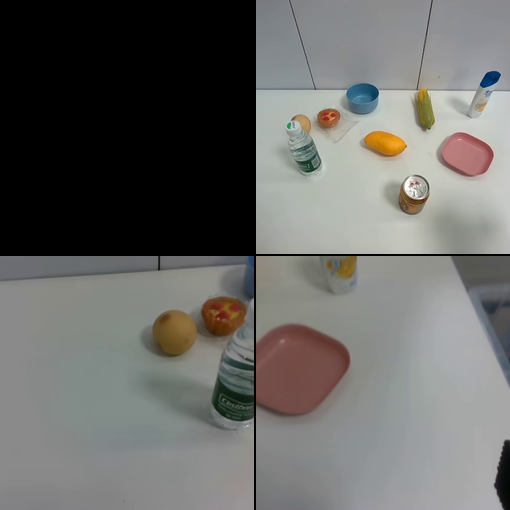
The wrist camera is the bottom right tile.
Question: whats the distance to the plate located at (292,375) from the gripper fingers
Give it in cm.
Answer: 34

